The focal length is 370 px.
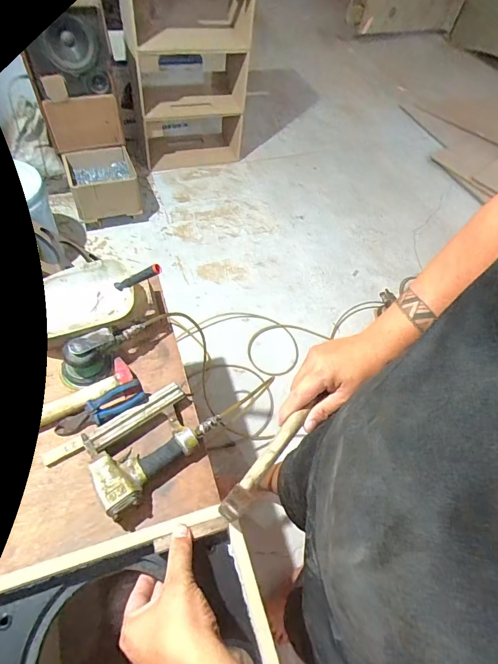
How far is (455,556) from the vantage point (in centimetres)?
17.9

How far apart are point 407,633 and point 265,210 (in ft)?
6.184

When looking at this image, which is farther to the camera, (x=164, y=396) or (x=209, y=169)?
(x=209, y=169)

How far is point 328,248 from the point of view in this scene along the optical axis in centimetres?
180.5

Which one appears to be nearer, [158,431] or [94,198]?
[158,431]

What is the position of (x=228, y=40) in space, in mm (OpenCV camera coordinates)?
(-95, -1357, 1745)

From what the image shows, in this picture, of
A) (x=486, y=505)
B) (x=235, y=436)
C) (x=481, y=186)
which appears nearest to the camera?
(x=486, y=505)

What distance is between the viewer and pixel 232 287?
1.612m

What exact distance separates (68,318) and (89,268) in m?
0.122

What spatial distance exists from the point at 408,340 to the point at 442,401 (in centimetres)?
20.5

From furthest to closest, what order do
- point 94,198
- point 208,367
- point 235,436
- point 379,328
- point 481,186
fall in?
point 481,186 → point 94,198 → point 208,367 → point 235,436 → point 379,328

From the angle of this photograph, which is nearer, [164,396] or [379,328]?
[379,328]

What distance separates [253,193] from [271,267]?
0.531 m

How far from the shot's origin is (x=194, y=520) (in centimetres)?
41.7

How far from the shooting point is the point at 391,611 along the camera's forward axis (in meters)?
0.193

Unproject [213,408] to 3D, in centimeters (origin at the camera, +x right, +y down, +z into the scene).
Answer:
(-11.9, 25.7, 126.1)

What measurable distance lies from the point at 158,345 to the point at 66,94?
128.5cm

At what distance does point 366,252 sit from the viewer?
5.943 ft

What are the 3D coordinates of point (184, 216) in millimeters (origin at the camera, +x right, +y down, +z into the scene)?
(-312, -560, 1816)

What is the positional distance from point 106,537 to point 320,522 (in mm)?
499

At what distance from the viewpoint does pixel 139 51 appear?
5.441 feet

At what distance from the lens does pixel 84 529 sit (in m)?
0.645

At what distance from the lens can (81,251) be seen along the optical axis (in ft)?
4.672
